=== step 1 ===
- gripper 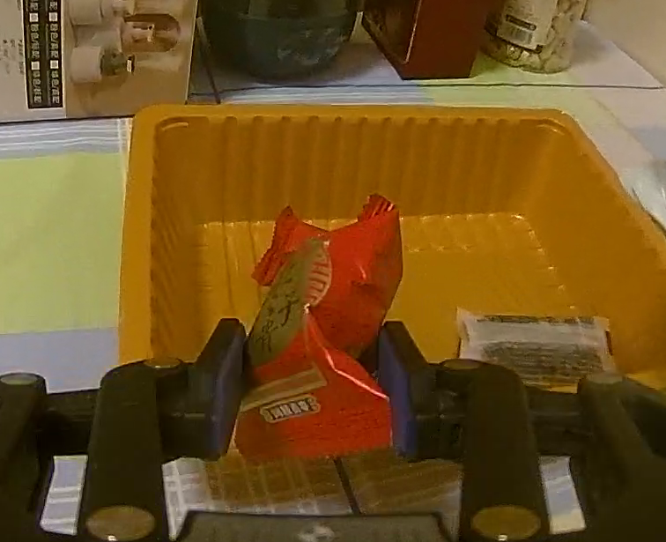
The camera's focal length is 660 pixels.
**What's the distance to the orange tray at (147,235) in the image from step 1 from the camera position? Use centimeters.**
27.7 cm

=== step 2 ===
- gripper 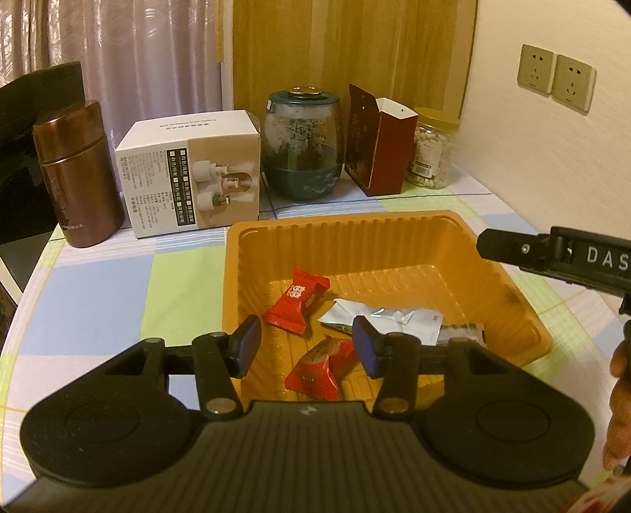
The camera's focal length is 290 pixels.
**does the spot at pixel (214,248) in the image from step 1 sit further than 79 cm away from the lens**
no

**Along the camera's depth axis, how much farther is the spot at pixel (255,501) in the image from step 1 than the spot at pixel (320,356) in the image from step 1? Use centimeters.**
12.9 cm

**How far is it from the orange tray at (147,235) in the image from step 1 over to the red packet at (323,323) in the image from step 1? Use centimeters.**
15.6 cm

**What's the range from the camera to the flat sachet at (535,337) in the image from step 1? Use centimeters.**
32.0 cm

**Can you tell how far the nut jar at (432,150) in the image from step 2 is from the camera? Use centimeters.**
47.4 cm

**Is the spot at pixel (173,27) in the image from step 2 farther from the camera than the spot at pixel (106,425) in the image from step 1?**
yes

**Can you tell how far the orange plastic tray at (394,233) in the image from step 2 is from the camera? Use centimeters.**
32.8 cm

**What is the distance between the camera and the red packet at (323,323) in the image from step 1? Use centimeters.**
14.4 cm

